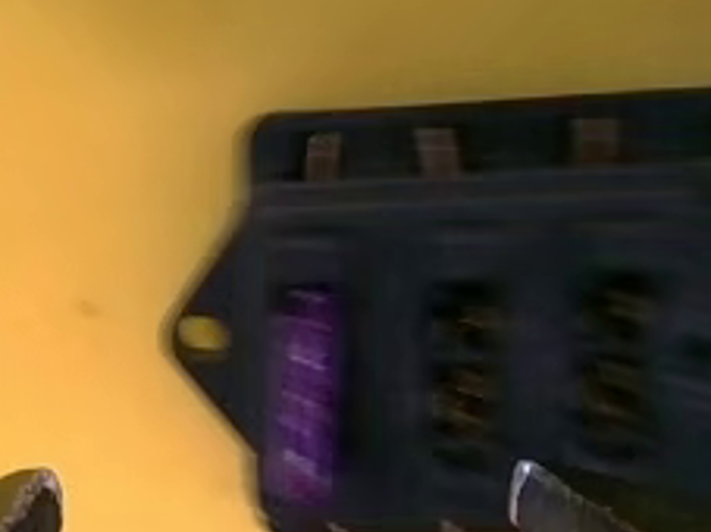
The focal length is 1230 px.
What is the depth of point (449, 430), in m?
0.115
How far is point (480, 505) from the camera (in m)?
0.115
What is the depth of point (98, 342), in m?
0.134
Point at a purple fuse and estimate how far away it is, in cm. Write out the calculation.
Location: (299, 377)
Edges: (296, 501), (312, 285)
Apparent size = sqrt((312 - 296)^2 + (501 - 285)^2) = 217 px
True size ≈ 2.1 cm
Depth = focal length * true size / apparent size = 1230 * 2.1 / 217 = 11.9 cm
